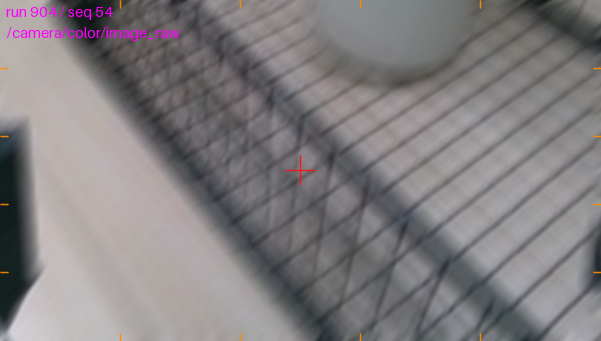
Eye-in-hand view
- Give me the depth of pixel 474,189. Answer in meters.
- Approx. 0.289 m.
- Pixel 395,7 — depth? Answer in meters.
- Approx. 0.286 m.
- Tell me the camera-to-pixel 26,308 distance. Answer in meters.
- Approx. 0.252 m.
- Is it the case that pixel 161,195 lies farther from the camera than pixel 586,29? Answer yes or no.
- No.
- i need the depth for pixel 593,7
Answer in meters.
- Approx. 0.359 m.
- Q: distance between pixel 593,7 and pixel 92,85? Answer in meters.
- Approx. 0.258 m.
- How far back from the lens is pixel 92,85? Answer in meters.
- Approx. 0.318 m.
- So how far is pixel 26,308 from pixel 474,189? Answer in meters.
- Approx. 0.183 m.
